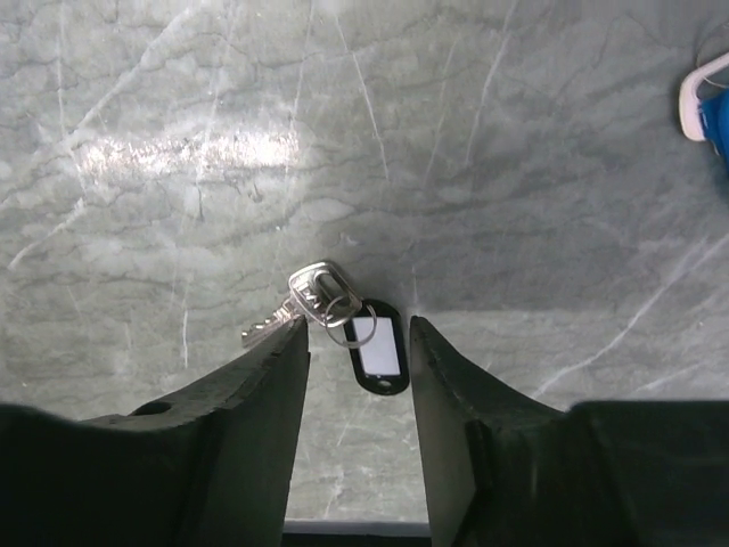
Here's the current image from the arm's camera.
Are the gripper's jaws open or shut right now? The gripper is open, with a gap between its two dark fingers.
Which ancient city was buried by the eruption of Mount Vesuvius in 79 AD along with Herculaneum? It was the Roman city of Pompeii.
the white label at pixel (377, 347) further than 0.072 m from cam Yes.
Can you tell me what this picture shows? A dark two-fingered gripper is above a grey marbled surface where a silver key on a ring with a black tag lies, with a blue and pale pink object partly visible at the right edge.
Which is the far one, the surface at (458, 463) or the surface at (44, 340)? Answer in a sentence. The surface at (44, 340) is the farther one.
